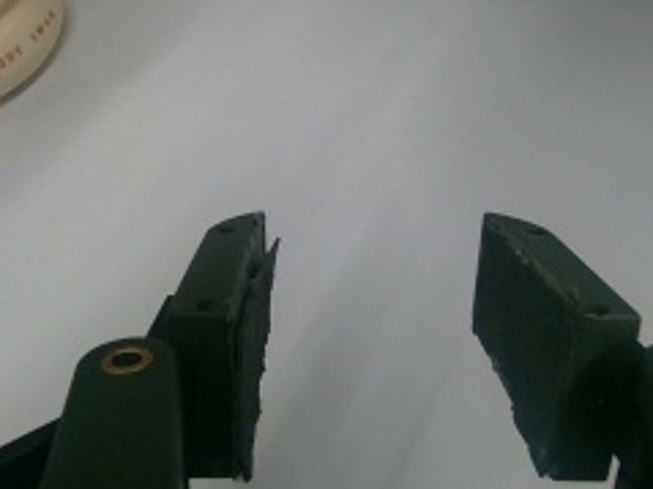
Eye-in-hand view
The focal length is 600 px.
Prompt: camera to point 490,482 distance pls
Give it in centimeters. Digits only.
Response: 17.4

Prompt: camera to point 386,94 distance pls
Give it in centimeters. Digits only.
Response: 24.2

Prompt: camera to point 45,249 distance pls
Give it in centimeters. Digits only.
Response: 20.9

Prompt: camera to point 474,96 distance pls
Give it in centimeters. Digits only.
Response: 24.2

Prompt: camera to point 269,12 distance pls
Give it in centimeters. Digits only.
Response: 26.5

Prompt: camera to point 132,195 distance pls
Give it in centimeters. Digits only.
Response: 22.0

